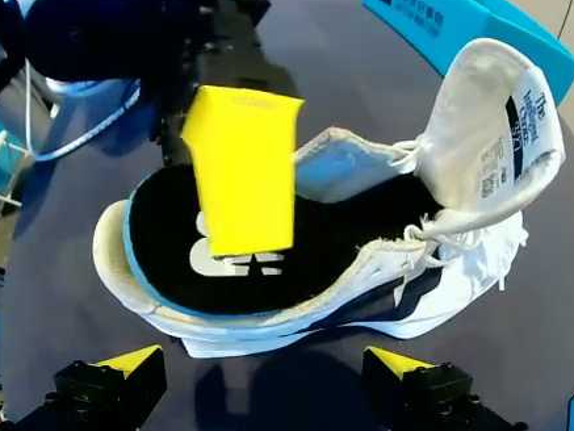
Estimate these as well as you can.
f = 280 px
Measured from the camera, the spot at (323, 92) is 30cm away.
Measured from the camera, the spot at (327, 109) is 29cm away.
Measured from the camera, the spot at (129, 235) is 9cm away.
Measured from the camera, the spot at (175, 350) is 18cm away.
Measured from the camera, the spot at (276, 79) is 7cm away.
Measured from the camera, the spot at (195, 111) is 7cm away.
